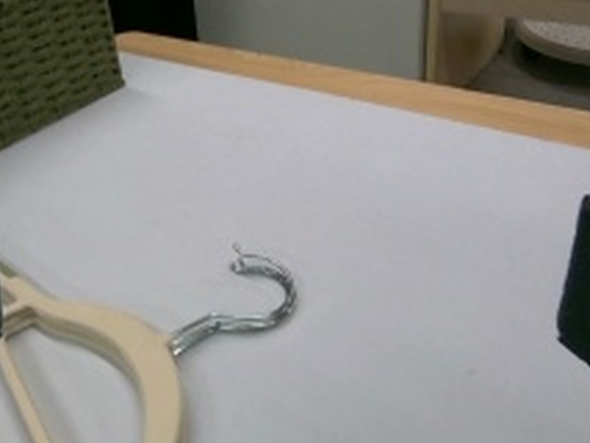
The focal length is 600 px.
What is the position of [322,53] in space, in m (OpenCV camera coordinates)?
(0.078, -0.493, 1.762)

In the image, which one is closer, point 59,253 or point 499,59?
point 59,253

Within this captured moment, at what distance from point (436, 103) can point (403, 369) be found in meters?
0.309

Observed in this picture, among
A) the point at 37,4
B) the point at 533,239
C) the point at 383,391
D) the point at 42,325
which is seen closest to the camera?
the point at 383,391

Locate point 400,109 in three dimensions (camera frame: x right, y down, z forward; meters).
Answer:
(0.085, -0.093, 0.503)

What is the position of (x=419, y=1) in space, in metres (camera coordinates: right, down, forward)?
(0.308, -0.550, 1.511)

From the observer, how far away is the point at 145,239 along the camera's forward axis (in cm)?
38.4

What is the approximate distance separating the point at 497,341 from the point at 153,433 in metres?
0.167

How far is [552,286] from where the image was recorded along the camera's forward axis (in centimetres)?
33.2

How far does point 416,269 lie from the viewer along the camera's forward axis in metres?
0.348

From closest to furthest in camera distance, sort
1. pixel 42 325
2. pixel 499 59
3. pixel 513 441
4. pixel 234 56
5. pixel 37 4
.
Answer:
pixel 513 441 < pixel 42 325 < pixel 37 4 < pixel 234 56 < pixel 499 59

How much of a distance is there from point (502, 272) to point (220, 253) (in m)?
0.159

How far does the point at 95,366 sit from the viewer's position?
0.991 ft

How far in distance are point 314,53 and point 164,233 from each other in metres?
1.487

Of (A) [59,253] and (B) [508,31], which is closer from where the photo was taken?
(A) [59,253]

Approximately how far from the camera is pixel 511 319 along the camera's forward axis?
315mm

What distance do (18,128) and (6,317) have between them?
23.7 cm

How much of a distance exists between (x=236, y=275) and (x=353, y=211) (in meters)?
0.090

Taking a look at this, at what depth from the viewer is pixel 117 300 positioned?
341 millimetres

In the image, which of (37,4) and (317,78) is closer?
(37,4)

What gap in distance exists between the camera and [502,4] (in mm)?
1456

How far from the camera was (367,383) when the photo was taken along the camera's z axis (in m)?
0.289

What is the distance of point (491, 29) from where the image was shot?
1898mm
